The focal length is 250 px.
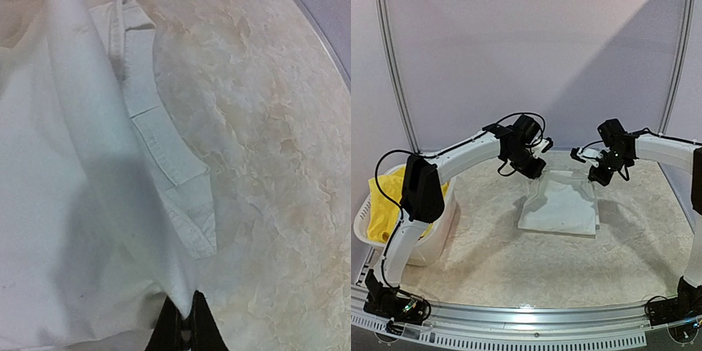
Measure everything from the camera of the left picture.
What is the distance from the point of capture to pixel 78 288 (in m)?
0.143

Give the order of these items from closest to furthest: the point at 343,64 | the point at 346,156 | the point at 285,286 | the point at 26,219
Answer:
the point at 26,219, the point at 285,286, the point at 346,156, the point at 343,64

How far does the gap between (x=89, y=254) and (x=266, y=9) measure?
304 millimetres

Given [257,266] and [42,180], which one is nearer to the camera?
[42,180]

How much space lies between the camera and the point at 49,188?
14.2 cm

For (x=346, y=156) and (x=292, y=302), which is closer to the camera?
(x=292, y=302)

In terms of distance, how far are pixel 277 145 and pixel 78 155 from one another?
17.5 centimetres

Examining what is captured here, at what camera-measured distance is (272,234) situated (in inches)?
8.46

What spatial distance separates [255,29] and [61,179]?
0.237 m

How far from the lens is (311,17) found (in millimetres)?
255

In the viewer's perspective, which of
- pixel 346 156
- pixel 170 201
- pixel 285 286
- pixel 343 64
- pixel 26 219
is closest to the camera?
pixel 26 219

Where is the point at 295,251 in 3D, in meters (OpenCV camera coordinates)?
(0.119, 0.075, 0.220)

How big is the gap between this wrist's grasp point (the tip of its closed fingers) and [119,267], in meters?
0.067

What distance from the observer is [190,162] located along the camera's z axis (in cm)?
20.0

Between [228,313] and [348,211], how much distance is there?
18.1 cm

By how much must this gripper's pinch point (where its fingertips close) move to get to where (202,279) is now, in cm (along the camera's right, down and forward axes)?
(1.9, 3.5, 10.3)

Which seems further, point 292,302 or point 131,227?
point 292,302

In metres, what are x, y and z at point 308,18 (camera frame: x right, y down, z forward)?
(0.173, -0.207, 0.251)

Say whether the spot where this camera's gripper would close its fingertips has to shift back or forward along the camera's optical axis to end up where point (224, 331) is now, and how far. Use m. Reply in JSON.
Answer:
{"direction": "back", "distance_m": 0.030}

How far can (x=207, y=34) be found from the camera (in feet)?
0.694

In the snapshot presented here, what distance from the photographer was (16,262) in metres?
0.135

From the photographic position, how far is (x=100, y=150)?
14.6 centimetres

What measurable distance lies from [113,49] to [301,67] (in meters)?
0.199

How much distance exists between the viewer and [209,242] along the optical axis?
0.654ft

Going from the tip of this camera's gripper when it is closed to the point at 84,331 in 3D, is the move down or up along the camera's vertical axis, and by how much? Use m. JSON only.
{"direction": "down", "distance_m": 0.055}

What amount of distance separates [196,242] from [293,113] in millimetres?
159

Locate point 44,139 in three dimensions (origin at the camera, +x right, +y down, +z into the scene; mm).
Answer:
(-83, -23, 143)
